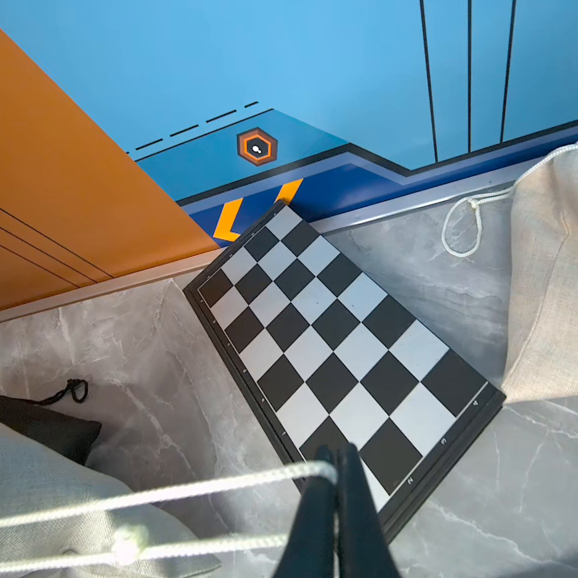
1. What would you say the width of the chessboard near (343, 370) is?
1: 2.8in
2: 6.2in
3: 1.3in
2
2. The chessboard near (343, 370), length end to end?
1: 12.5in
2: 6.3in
1
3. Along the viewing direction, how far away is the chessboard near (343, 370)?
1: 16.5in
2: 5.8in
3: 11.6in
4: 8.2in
3
